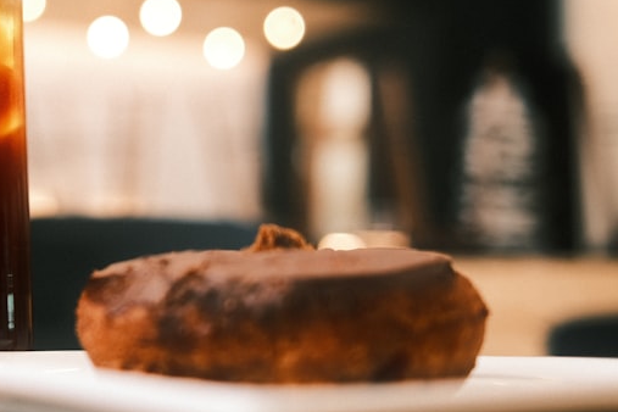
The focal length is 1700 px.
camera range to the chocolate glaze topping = 14.7 inches.
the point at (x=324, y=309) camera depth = 14.4 inches.
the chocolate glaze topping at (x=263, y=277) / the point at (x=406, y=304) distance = 1.2 inches.
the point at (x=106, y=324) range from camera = 15.8 inches.
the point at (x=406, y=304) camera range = 14.6 inches.
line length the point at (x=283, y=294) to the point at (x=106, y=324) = 2.0 inches.
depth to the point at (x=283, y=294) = 14.5 inches.
